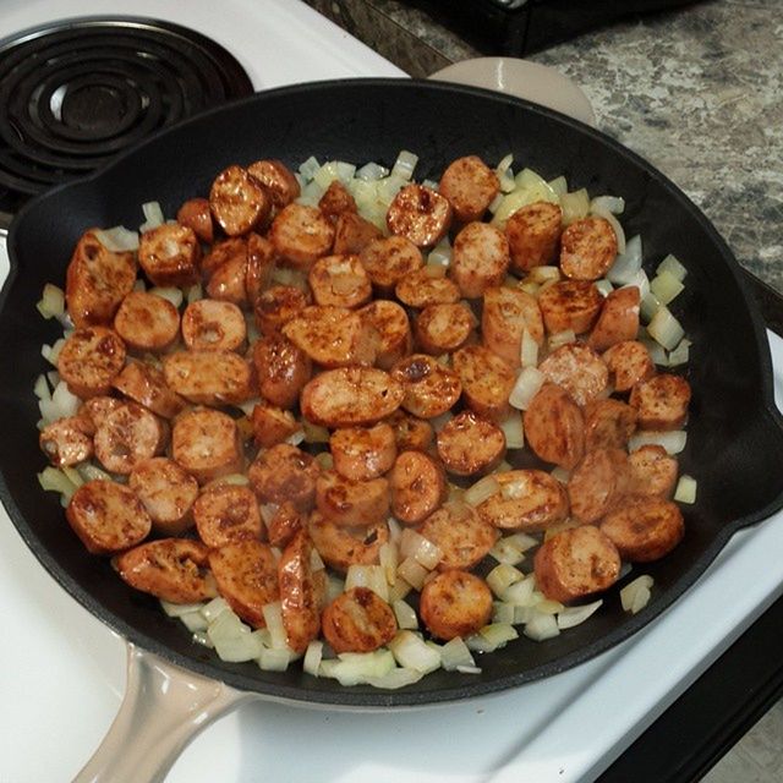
[request] Camera distance of the sliced sausage located at [169, 570]? (in millimetres) No need to be exact. Write numbers in words.
[reply] five hundred sixty-five millimetres
[request] What is the distance between the camera and the charred sausage piece located at [299, 592]? (in millimetres) No need to be exact. Write numbers in words.
[reply] five hundred forty-eight millimetres
[request] Which sits in front relative to the camera, the browned sausage slice located at [108, 516] or the surface at [526, 251]?
[reply] the browned sausage slice located at [108, 516]
